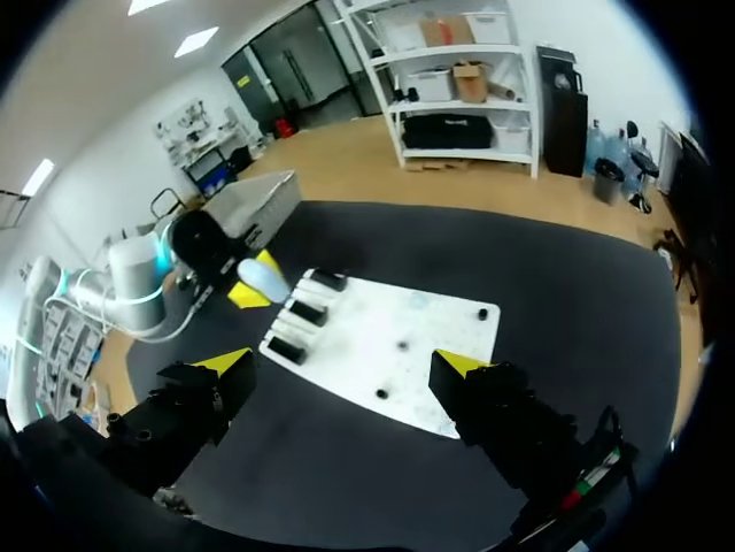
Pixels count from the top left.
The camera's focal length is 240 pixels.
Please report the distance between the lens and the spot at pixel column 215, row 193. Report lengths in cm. The depth is 318.7 cm.
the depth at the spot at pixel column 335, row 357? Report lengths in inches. It's 11.4 in away.
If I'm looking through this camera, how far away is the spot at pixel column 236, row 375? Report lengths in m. Around 0.087 m.
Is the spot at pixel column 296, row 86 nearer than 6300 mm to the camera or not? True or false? True
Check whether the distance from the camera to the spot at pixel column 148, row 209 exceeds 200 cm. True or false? True
